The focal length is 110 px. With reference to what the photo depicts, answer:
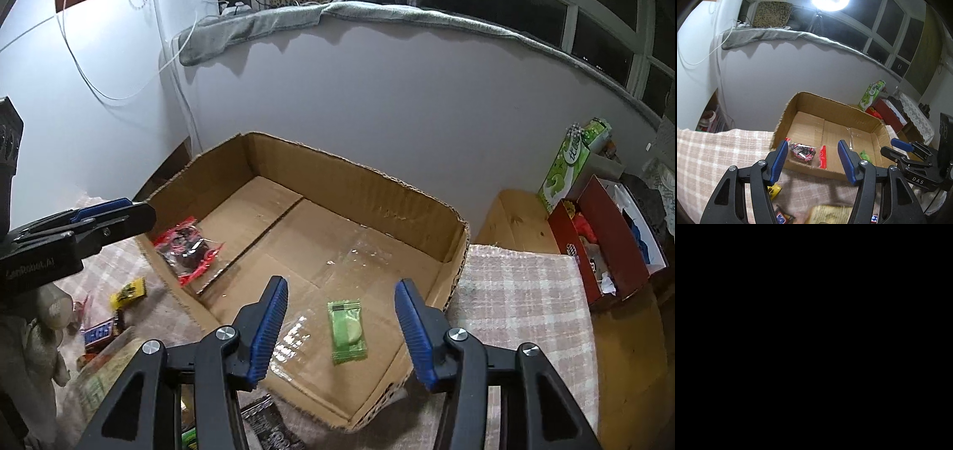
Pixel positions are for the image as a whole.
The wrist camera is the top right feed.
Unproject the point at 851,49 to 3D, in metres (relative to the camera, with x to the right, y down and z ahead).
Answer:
(0.230, -0.391, 0.522)

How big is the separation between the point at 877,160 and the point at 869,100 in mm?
689

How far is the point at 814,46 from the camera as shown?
471 mm

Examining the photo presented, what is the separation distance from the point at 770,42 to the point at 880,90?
0.830m

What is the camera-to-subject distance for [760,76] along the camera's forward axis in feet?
1.642

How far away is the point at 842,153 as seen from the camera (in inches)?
3.88

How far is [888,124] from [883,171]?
823 millimetres

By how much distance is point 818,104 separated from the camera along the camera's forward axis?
0.267 meters

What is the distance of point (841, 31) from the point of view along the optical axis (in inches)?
39.94

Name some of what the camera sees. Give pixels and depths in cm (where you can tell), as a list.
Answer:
- dark round snack (802, 152): 17.0 cm
- green wrapped snack (865, 156): 22.6 cm
- open cardboard box (832, 103): 26.2 cm
- beige packet (830, 213)

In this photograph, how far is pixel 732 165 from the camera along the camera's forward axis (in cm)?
13.8

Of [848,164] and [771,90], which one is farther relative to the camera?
[771,90]

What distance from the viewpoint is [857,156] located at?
0.281 ft

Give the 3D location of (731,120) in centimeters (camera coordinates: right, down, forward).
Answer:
(-61.6, 4.2, 62.9)

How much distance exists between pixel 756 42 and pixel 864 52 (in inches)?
60.53

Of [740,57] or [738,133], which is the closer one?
[738,133]

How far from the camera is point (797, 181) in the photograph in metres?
0.163

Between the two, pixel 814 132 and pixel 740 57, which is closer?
pixel 814 132
